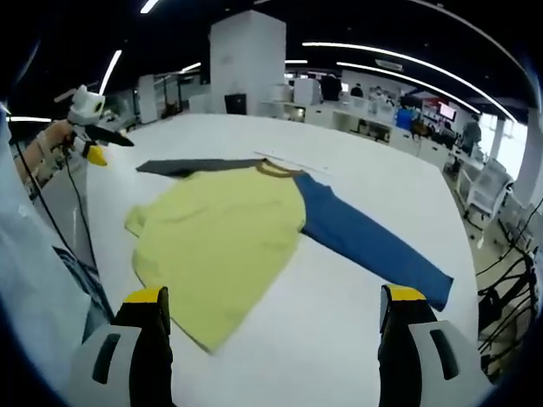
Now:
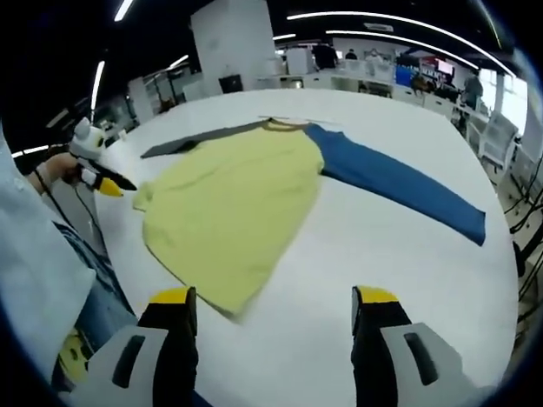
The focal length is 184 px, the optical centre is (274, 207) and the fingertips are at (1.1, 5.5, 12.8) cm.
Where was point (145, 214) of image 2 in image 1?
[137, 240]
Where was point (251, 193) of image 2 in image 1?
[236, 242]
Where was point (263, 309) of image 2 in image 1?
[235, 347]
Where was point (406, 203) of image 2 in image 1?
[374, 269]
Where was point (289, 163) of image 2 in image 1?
[274, 215]
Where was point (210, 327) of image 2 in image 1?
[189, 355]
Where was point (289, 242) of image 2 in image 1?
[263, 294]
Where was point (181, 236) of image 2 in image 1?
[169, 273]
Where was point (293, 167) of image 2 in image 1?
[276, 220]
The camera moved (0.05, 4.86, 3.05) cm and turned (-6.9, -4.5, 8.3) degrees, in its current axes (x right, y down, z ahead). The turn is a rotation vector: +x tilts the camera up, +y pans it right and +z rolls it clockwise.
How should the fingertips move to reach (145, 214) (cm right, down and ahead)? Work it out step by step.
Same point in image 1: (137, 240)
Lens distortion: too large to triangulate
Estimated depth ≈ 25.4 cm
Right of the camera ≈ -21.5 cm
Down from the camera ≈ 1.1 cm
Offset = (right, down, depth) − fingertips = (-21.5, 1.1, 25.4) − (1.1, 5.5, 12.8) = (-22.6, -4.4, 12.6) cm
Would the fingertips close on that exact spot? no
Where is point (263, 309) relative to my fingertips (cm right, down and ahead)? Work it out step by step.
Same point in image 1: (235, 347)
Lens distortion: too large to triangulate
Estimated depth ≈ 14.8 cm
Right of the camera ≈ -1.0 cm
Down from the camera ≈ 9.2 cm
Offset = (right, down, depth) − fingertips = (-1.0, 9.2, 14.8) − (1.1, 5.5, 12.8) = (-2.1, 3.7, 2.0) cm
Would the fingertips close on that exact spot? no
